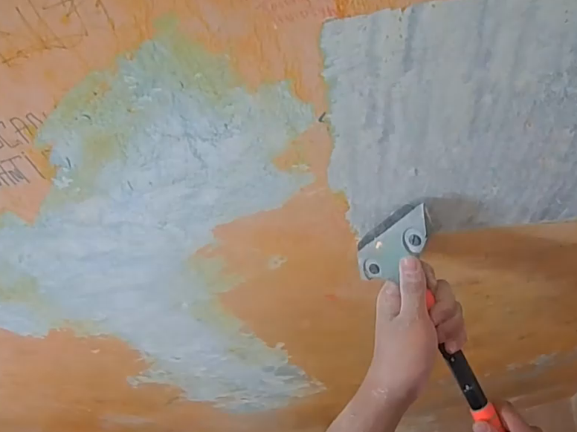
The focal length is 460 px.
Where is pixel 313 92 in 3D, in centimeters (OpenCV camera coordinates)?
(1.5, -7.9, 28.3)

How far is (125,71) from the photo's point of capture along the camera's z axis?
25.4 centimetres

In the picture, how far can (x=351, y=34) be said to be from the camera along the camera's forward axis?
0.815ft

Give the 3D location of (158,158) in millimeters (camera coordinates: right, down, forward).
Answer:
(-92, -43, 317)

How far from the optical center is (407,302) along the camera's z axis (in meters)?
0.376

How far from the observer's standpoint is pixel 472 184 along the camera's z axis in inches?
14.52

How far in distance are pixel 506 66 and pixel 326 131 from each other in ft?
0.428

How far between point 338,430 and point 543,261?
0.324 meters

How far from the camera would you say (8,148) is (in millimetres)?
285

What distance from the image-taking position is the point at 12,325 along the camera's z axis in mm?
512

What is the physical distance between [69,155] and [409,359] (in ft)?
1.035

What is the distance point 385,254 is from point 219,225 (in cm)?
15.0

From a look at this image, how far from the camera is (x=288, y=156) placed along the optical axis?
330 mm

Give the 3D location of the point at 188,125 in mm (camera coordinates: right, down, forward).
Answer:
(-66, -62, 296)

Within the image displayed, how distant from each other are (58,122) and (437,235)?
0.346 m

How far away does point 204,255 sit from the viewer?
424 mm

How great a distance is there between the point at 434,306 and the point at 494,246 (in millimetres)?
120

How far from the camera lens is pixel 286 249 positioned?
43.1cm
